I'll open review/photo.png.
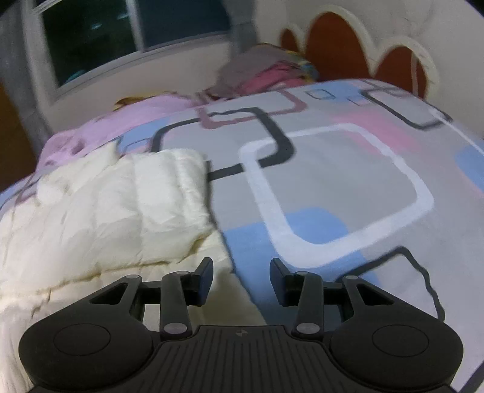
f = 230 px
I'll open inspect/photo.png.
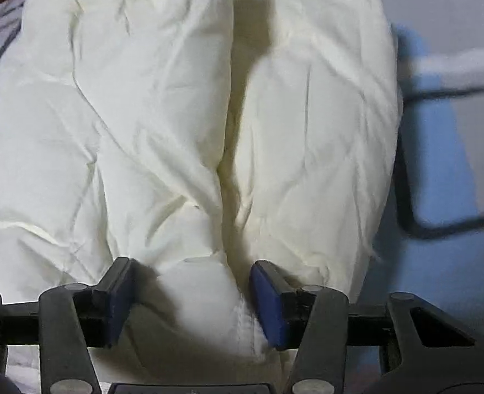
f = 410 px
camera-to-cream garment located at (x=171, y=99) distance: 17.0 cm
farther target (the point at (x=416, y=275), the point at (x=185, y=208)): the point at (x=416, y=275)
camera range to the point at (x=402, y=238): 23.3 cm
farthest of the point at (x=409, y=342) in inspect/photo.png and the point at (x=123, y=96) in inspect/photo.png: the point at (x=123, y=96) in inspect/photo.png
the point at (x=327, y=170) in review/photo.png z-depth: 32.1 cm
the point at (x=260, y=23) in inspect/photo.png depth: 21.9 cm
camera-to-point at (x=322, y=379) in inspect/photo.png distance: 6.7 cm
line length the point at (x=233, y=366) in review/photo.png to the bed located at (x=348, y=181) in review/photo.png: 30.6 cm
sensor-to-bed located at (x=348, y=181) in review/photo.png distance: 29.9 cm
